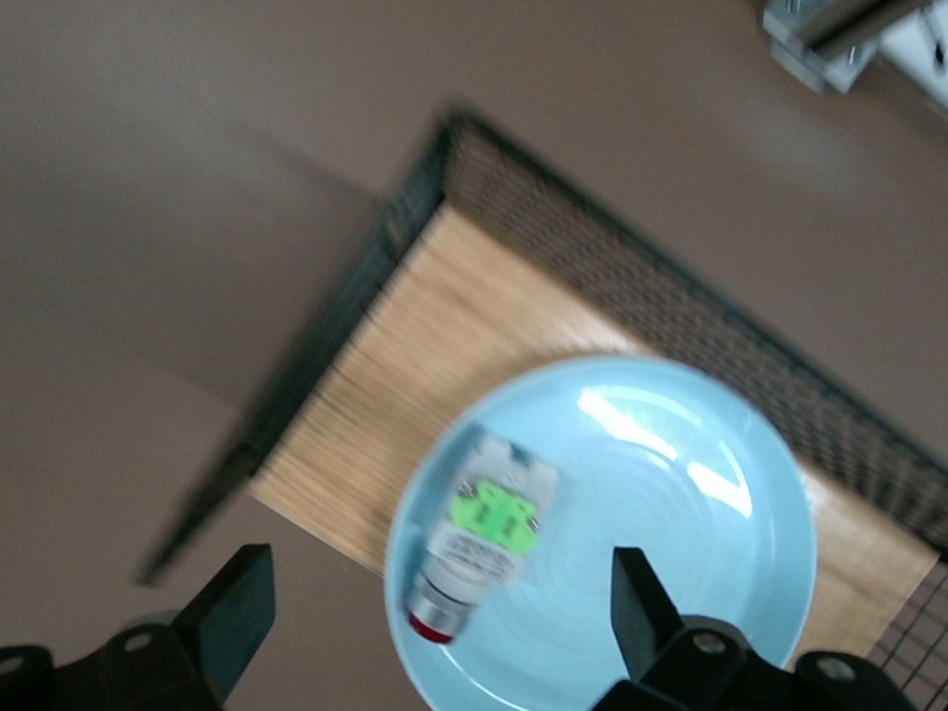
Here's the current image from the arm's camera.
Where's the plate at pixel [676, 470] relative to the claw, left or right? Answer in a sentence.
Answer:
The plate at pixel [676, 470] lies to the gripper's right.
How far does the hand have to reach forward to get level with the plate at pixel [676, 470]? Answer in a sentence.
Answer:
To be level with the plate at pixel [676, 470], the gripper must still advance 8.3 centimeters.
